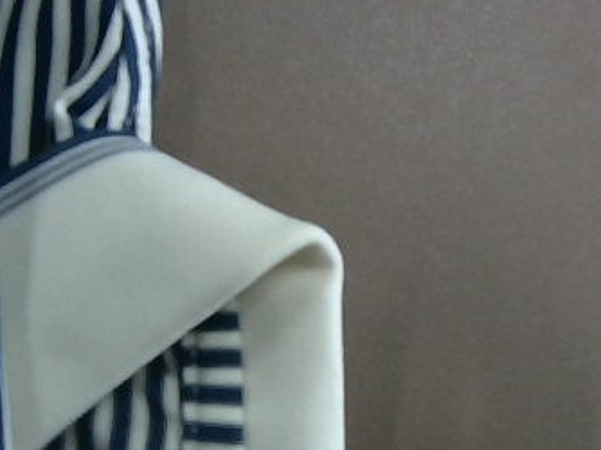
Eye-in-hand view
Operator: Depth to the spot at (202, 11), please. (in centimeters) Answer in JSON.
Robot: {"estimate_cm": 17}
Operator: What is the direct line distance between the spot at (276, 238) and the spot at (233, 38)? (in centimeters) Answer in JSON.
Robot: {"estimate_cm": 5}
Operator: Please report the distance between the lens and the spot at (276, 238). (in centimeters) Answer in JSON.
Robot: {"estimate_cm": 14}
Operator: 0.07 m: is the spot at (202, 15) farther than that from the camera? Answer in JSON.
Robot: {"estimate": true}
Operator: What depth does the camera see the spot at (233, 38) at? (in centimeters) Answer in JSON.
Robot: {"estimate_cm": 17}
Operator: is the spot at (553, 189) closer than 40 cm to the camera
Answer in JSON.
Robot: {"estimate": true}
